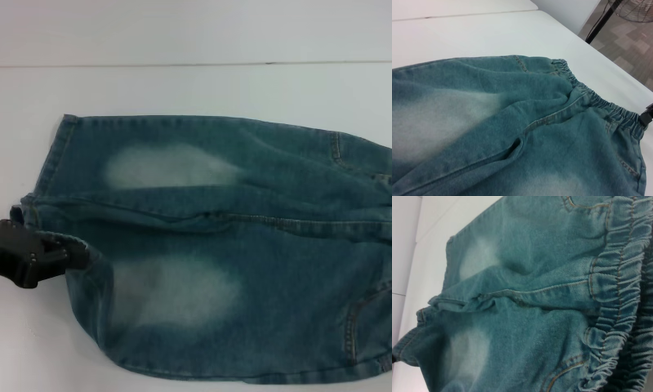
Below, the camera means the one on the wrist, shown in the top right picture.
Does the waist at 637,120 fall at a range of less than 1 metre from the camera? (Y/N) Y
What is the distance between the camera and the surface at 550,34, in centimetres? 73.4 centimetres
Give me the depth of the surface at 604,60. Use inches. 30.6 inches
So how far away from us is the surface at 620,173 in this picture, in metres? 0.379 metres
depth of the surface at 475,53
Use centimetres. 48.3 centimetres
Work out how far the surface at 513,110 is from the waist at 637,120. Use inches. 11.1 inches
